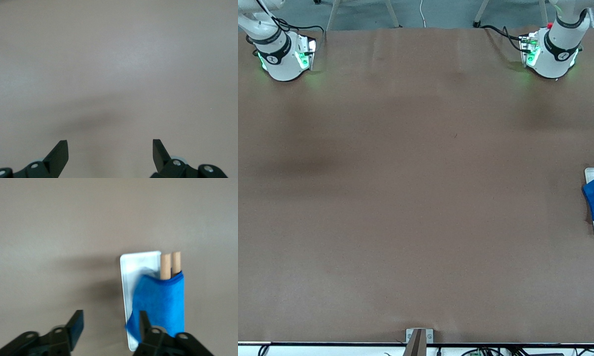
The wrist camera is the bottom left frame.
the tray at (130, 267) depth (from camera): 0.345m.
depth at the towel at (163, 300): 0.231m.
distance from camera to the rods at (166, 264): 0.220m.
